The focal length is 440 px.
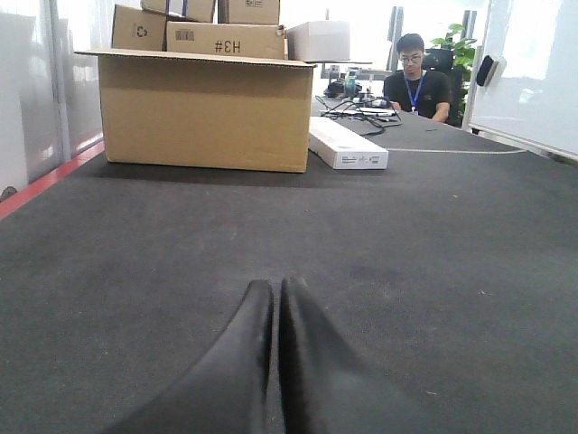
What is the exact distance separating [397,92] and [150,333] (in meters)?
3.129

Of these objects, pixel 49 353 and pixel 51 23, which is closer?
pixel 49 353

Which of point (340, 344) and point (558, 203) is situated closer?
point (340, 344)

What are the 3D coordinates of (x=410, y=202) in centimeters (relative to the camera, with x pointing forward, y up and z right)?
(86.3, -0.9, 25.1)

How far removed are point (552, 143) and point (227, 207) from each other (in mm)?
1113

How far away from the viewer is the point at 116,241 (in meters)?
0.614

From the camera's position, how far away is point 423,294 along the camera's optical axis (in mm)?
522

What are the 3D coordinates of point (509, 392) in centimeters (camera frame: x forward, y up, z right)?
(37.3, -16.1, 19.0)

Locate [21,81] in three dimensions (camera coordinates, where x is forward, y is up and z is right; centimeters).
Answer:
(86.5, 22.2, -49.8)

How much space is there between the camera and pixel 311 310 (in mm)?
100

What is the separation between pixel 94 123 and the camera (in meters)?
1.262

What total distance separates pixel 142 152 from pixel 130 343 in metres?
0.661

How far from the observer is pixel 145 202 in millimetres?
778

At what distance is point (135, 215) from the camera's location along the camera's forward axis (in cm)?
71.2

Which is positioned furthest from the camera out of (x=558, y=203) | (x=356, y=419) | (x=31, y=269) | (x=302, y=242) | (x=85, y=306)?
(x=558, y=203)

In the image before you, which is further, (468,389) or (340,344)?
(468,389)

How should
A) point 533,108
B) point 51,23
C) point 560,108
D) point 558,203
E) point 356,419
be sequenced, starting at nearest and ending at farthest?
point 356,419
point 558,203
point 51,23
point 560,108
point 533,108

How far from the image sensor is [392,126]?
1862 millimetres

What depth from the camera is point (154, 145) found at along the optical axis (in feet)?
3.263

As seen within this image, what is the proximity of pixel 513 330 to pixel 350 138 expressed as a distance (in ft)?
2.705

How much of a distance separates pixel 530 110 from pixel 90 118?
53.79 inches

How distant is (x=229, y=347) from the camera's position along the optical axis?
0.270 feet

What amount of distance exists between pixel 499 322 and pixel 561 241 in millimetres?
317
